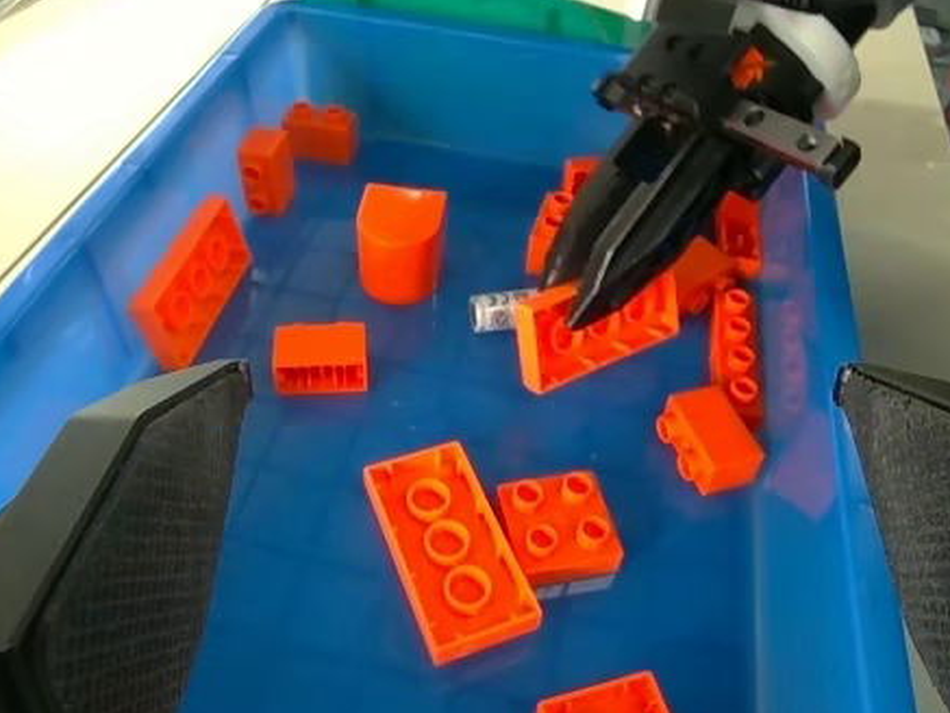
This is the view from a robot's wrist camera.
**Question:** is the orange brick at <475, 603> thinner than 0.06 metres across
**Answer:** yes

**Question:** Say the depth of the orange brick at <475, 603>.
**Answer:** 0.221 metres

